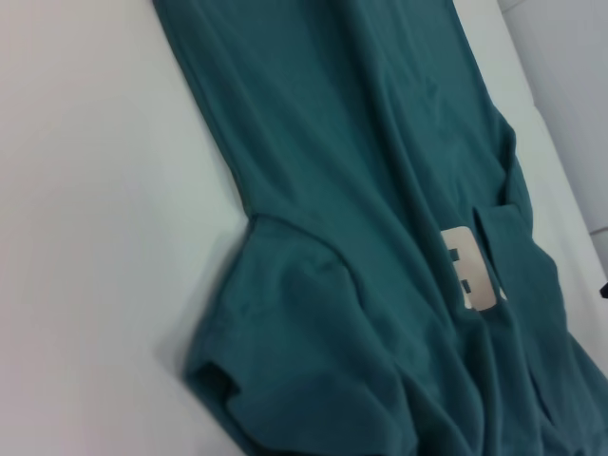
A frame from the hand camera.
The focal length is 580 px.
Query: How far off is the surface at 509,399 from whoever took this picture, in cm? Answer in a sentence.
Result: The z-distance from the camera to the surface at 509,399 is 34.6cm.
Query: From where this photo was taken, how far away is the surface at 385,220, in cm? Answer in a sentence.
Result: The distance between the lens and the surface at 385,220 is 32.2cm.
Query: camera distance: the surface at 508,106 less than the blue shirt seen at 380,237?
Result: No
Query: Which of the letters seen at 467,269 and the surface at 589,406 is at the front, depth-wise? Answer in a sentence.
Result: Of the two, the letters seen at 467,269 and the surface at 589,406, the one nearest the camera is the letters seen at 467,269.
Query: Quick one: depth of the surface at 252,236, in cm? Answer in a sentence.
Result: The surface at 252,236 lies at roughly 23.5cm from the camera.
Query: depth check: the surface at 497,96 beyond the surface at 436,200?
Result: Yes
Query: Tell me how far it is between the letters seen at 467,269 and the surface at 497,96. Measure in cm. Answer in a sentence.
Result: The actual distance between the letters seen at 467,269 and the surface at 497,96 is close to 40.4cm.
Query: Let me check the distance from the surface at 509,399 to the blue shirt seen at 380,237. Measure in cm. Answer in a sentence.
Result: The actual distance between the surface at 509,399 and the blue shirt seen at 380,237 is close to 12.9cm.
